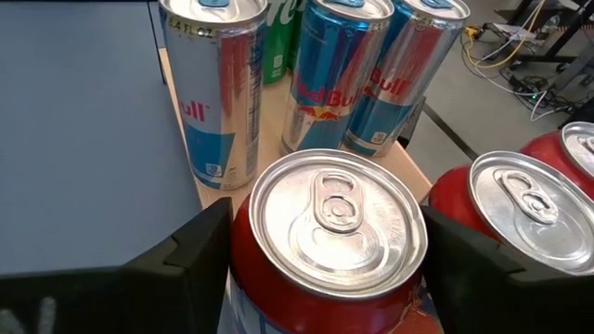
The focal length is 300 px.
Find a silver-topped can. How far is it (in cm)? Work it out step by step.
Pixel: (329, 233)
Opposite edges: (232, 240), (426, 242)
Span in the image = √((426 - 232)² + (242 - 240)²) = 194 px
Real span ≈ 5.6 cm
Distance from the camera = focal length · real span / span in the image = 300 · 5.6 / 194 = 8.7 cm
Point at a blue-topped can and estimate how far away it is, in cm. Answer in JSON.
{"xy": [213, 28], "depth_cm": 12.9}
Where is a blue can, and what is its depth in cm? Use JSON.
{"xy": [345, 24], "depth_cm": 15.7}
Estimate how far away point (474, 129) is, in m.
1.750
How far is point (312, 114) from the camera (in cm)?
20.7
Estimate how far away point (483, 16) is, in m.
2.601
